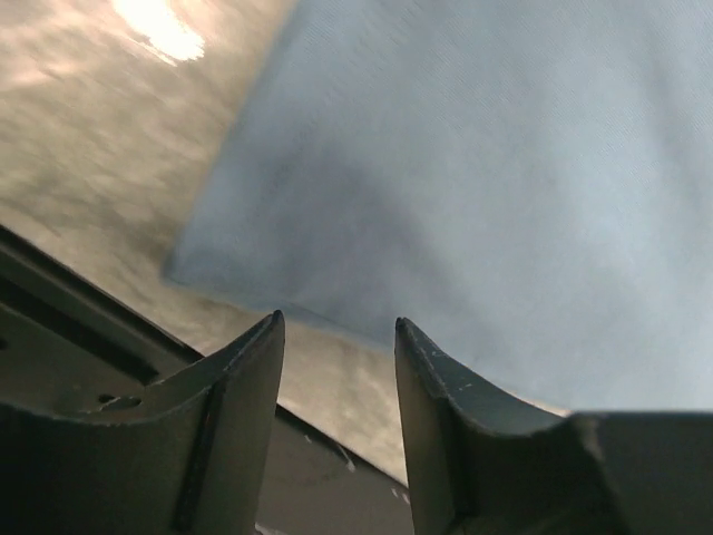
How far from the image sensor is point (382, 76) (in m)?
0.12

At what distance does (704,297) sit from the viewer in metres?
0.19

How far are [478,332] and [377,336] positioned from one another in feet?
0.14

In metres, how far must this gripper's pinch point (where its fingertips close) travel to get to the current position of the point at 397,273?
0.03

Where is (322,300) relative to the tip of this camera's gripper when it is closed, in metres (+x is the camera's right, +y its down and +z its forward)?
(-0.006, -0.007, 0.013)

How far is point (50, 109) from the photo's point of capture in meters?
0.11

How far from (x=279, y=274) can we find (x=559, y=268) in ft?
0.35

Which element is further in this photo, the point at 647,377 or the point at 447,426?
the point at 647,377

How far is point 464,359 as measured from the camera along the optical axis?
19.1 cm

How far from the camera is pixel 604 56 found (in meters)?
0.13

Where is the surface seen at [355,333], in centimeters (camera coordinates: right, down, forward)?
(0.0, 2.5, 17.3)

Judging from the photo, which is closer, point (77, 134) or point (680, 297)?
point (77, 134)

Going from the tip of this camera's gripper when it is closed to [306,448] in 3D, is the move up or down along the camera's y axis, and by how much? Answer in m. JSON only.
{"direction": "down", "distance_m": 0.067}

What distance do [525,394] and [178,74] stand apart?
0.645ft

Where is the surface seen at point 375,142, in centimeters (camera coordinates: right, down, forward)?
(0.6, -3.9, 13.2)

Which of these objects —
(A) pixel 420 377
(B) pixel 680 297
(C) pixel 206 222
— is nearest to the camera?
(A) pixel 420 377

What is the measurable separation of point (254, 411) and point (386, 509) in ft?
0.58

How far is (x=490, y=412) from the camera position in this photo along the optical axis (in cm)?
6.9

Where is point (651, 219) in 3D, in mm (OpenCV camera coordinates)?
(112, -19, 163)

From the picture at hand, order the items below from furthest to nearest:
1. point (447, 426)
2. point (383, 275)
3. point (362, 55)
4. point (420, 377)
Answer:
point (383, 275) → point (362, 55) → point (420, 377) → point (447, 426)

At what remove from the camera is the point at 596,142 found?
14.2 centimetres

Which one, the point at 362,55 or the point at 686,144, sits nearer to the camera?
the point at 362,55

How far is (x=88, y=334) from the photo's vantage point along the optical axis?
5.96 inches

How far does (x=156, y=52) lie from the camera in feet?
0.36

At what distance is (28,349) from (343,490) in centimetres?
16.1

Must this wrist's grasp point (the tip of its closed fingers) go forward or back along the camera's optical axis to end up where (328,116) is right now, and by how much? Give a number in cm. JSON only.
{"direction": "back", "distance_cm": 2.3}

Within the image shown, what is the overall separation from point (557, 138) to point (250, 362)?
0.12 meters
